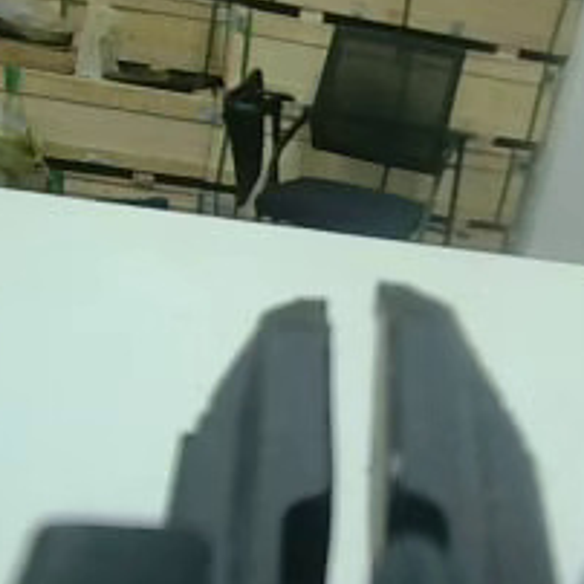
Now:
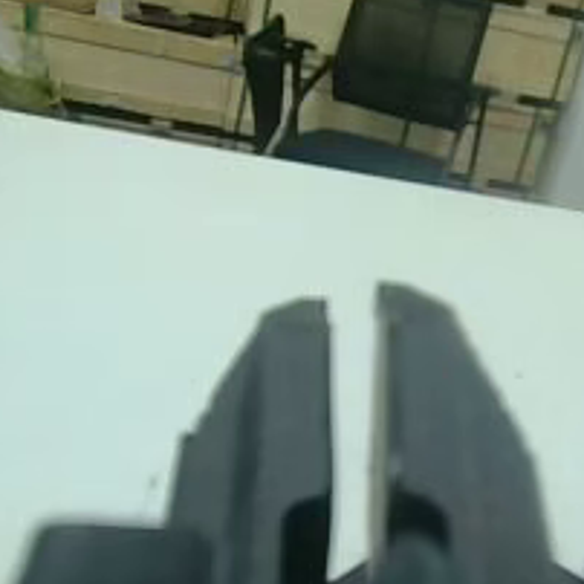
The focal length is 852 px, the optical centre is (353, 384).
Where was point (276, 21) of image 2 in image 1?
[254, 75]
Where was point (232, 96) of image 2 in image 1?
[213, 149]
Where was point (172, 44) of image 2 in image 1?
[151, 100]
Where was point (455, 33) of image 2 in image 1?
[430, 80]
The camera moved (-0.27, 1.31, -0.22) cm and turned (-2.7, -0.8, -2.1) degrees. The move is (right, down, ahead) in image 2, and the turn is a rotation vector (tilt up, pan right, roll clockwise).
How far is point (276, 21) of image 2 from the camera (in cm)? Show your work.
Match in image 1: (254, 75)
Lens distortion: small
With the camera's turn undone = (254, 75) rotated by (2.7, 0.8, 2.1) degrees = (277, 26)
Disparity in y = 26 - 21 = 5 px, too small to triangulate
Estimated depth: about 259.4 cm
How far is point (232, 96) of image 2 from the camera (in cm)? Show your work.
Match in image 1: (213, 149)
Lens distortion: small
With the camera's turn undone = (213, 149) rotated by (2.7, 0.8, 2.1) degrees = (233, 101)
Disparity in y = 101 - 96 = 5 px, too small to triangulate
Estimated depth: about 279.1 cm
